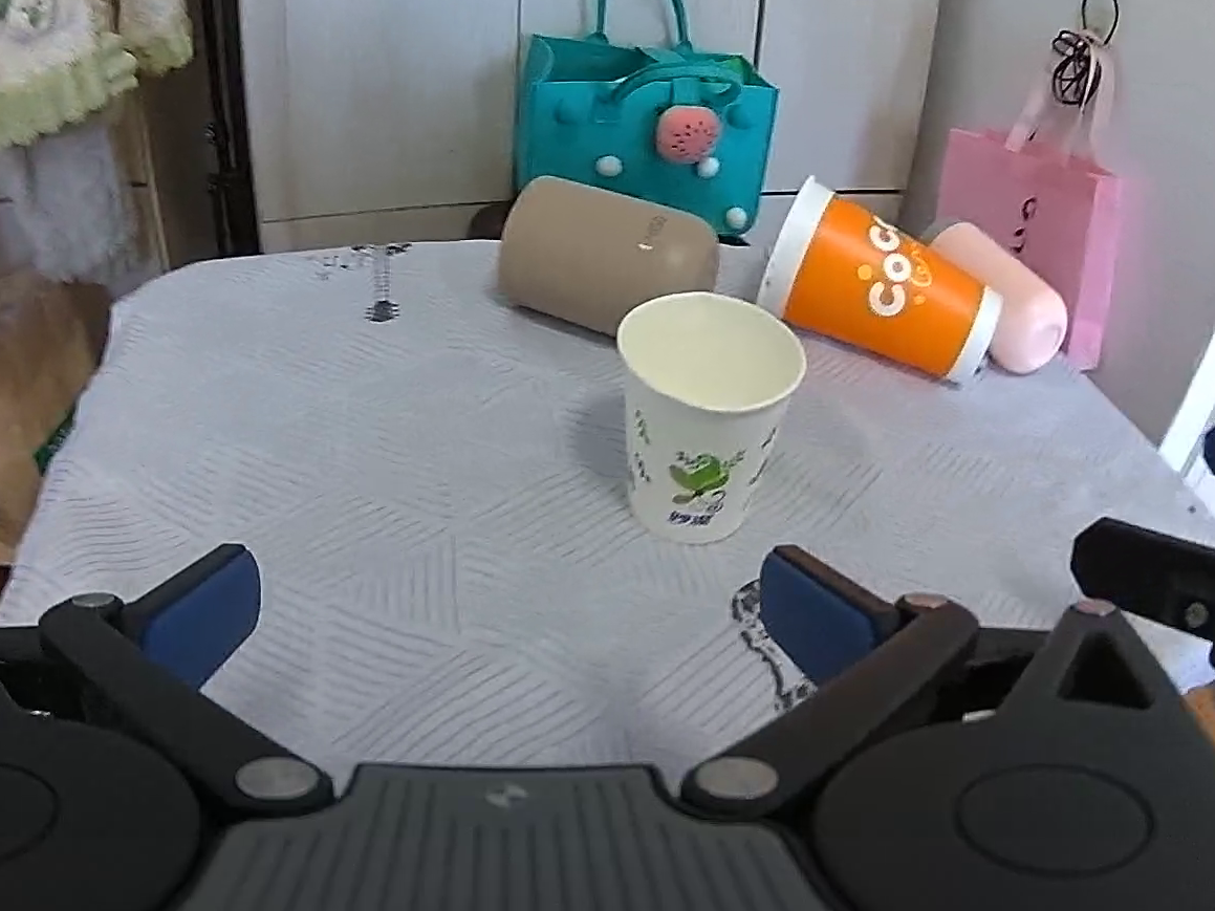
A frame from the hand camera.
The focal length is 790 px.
Input: If the left and right halves of the photo were swapped, would the orange paper cup at pixel (x=844, y=273) end up in the right half?
Output: no
Input: For the slowest grab of the pink bag at pixel (x=1036, y=197), should the gripper parked at the right or left edge of the picture be used?
Output: left
